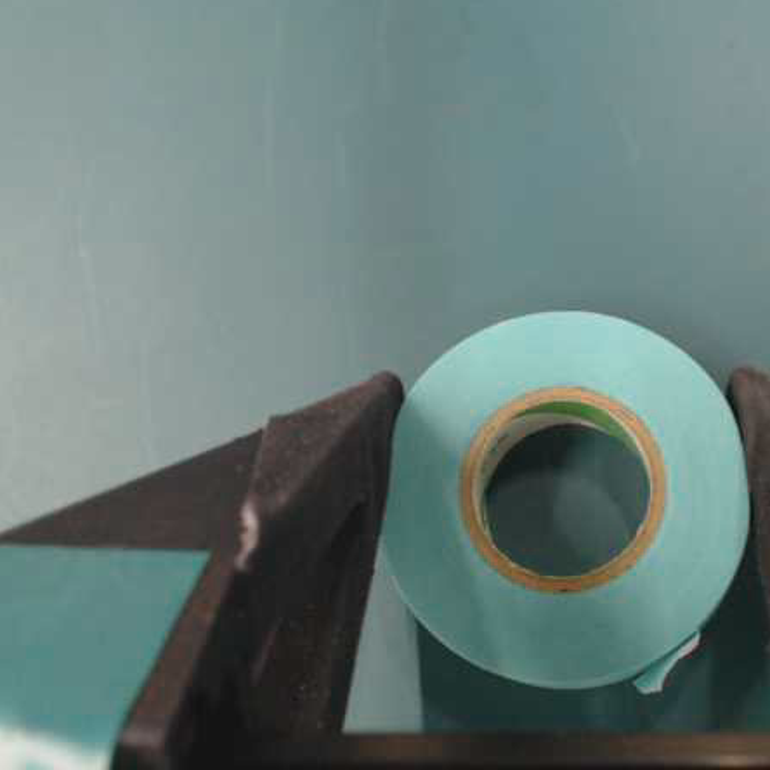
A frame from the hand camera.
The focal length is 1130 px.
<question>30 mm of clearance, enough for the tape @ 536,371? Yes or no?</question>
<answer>no</answer>
